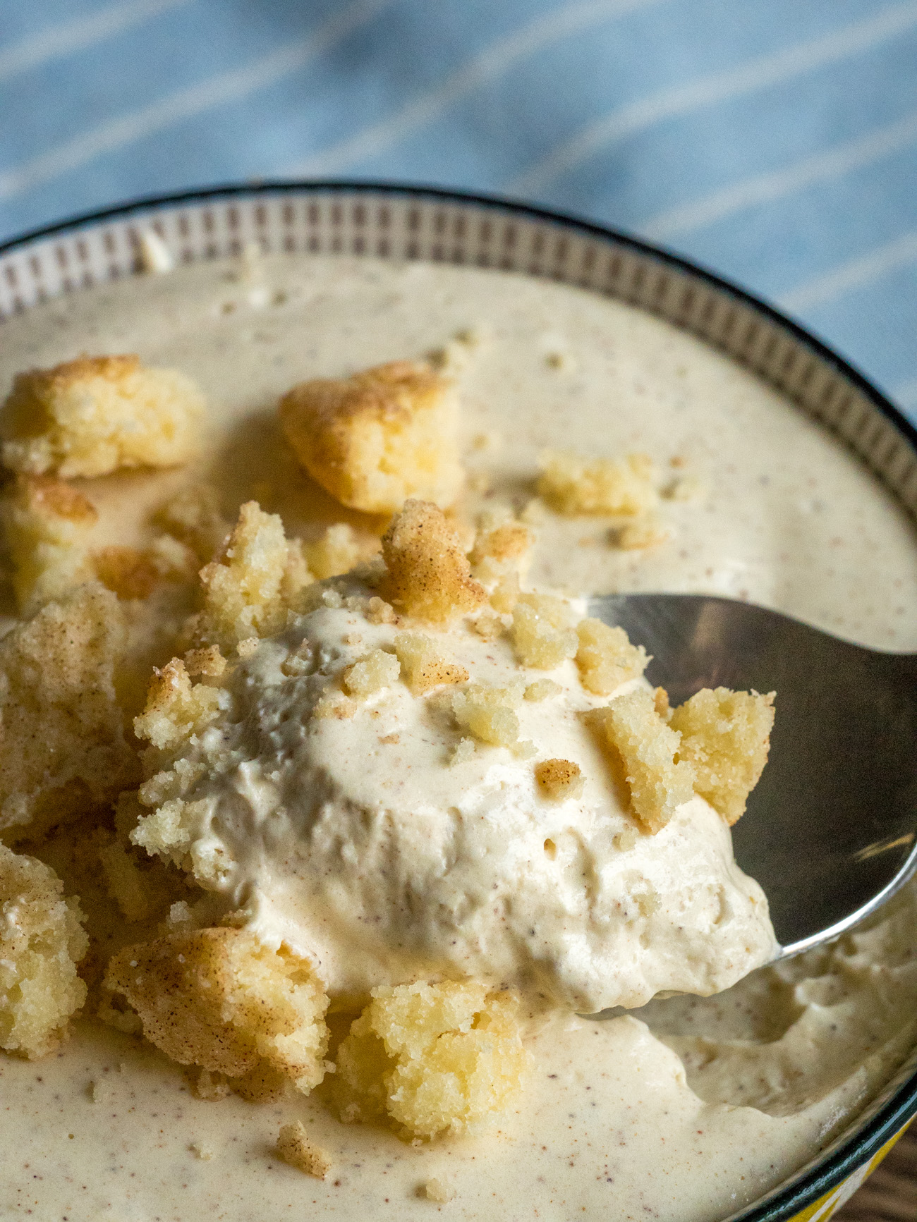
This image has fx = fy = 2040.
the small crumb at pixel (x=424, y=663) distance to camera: 21.8 cm
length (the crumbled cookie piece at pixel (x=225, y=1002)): 2.4 cm
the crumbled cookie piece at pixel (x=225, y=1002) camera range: 20.8 cm
